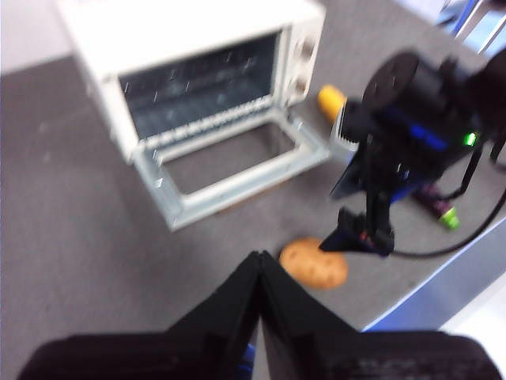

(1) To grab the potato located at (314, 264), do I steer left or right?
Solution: right
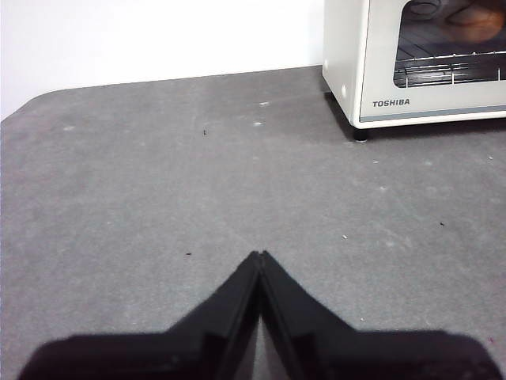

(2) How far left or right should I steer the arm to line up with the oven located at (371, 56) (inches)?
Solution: right by 4.5 inches
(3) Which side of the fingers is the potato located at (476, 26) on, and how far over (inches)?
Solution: right by 8.5 inches
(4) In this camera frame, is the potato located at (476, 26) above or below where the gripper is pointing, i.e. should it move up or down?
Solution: up
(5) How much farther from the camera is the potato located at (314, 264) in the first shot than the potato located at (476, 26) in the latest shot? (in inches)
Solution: 5.4 inches
